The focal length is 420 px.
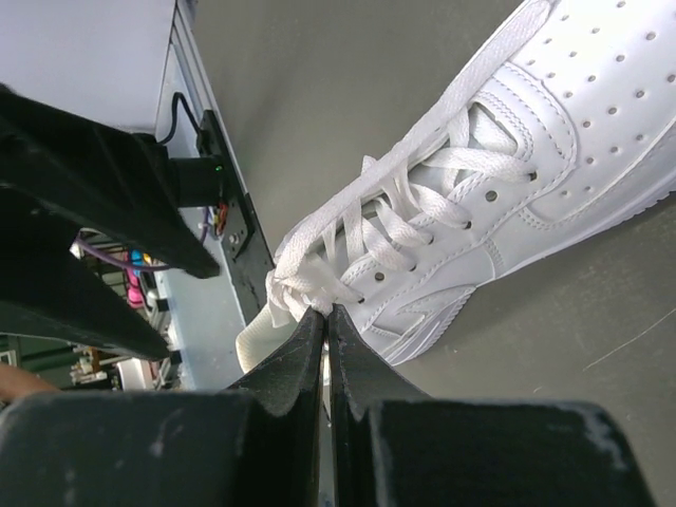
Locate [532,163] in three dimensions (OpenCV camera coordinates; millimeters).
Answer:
(62, -30, 131)

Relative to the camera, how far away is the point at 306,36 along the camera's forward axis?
1.153ft

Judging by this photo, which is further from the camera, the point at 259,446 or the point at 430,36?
the point at 430,36

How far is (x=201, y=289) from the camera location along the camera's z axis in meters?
0.70

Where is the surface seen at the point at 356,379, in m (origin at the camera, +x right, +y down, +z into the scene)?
(0.004, 0.025, 0.083)

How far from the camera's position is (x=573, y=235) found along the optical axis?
156 mm

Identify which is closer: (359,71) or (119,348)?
(119,348)

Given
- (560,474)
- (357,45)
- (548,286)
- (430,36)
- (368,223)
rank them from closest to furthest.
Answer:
(560,474), (368,223), (548,286), (430,36), (357,45)

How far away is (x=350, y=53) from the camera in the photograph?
0.31 metres

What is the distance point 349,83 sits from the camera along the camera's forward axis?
313 millimetres

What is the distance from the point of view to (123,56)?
0.67 m

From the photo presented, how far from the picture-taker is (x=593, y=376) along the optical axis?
0.19 metres

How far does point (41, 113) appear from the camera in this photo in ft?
0.50

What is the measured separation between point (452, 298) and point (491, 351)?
81 millimetres

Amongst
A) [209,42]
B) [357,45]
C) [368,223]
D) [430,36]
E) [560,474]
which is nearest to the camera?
[560,474]

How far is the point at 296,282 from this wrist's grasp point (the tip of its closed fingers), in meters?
0.02

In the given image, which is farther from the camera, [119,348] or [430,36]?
[430,36]

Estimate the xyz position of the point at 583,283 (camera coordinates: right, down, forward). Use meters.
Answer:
(0.114, 0.012, 0.191)

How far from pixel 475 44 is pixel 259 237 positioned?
32.0 cm

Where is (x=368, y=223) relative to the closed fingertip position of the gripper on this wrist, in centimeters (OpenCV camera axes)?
(1.5, -3.3, 1.2)

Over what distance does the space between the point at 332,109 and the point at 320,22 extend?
0.233ft

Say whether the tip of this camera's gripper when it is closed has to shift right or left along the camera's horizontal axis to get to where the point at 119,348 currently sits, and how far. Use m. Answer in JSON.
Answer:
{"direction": "left", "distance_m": 0.087}

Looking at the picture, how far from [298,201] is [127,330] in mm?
242

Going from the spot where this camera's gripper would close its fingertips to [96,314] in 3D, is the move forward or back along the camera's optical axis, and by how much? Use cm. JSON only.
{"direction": "forward", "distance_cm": 2.8}

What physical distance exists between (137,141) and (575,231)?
0.19 m

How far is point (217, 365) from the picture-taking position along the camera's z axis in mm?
674

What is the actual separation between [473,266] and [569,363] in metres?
0.09
